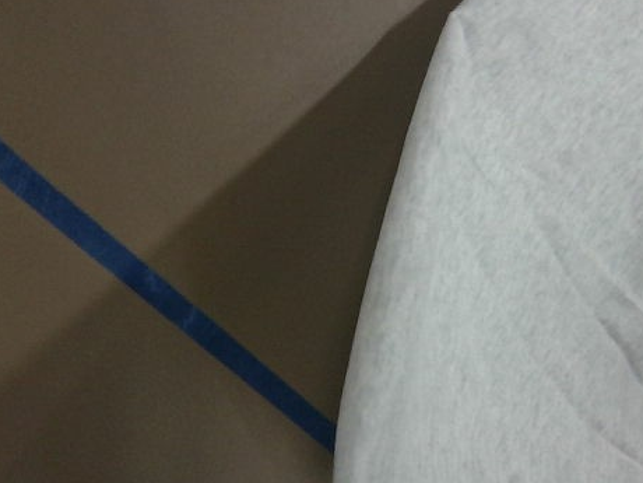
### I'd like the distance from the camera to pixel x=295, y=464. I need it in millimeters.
256

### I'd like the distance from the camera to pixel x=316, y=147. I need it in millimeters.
247

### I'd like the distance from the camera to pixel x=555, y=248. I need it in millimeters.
264

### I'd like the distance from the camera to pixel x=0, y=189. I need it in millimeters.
202

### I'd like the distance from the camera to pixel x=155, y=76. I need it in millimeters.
221

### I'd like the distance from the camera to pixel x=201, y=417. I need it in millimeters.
239

